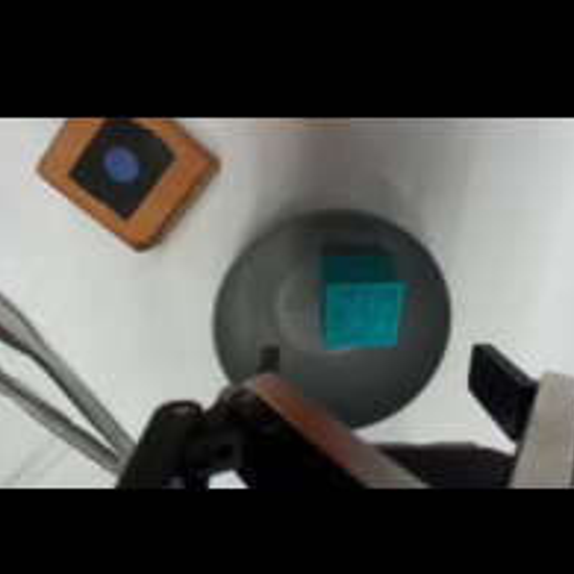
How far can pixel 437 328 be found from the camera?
268mm

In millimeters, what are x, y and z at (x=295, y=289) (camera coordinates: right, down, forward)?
(8, 3, 309)

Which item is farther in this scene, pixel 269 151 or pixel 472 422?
pixel 472 422

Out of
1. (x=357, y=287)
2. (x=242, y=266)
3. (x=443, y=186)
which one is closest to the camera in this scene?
(x=357, y=287)

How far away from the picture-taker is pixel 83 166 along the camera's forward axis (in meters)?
0.258

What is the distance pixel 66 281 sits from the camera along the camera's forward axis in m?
0.315

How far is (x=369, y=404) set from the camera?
292 mm

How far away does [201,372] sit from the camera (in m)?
0.334

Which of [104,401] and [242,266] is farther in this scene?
[104,401]

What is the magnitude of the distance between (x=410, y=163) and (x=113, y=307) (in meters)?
0.280

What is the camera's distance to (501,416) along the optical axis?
119 millimetres

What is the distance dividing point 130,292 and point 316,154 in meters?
0.196

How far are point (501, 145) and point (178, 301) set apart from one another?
0.980ft

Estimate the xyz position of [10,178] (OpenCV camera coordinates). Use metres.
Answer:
(-0.217, -0.085, 0.297)

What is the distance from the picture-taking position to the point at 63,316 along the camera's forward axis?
1.057 ft

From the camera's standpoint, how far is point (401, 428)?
0.344 meters

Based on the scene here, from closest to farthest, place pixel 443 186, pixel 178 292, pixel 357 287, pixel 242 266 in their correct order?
1. pixel 357 287
2. pixel 242 266
3. pixel 443 186
4. pixel 178 292

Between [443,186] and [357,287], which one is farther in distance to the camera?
[443,186]

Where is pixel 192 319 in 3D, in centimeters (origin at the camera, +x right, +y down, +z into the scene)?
(-8.4, 2.9, 32.3)

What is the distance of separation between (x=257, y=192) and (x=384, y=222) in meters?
0.110

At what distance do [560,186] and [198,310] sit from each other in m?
0.325

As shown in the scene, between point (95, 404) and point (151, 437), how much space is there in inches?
11.74

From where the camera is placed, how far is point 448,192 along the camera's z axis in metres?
0.294
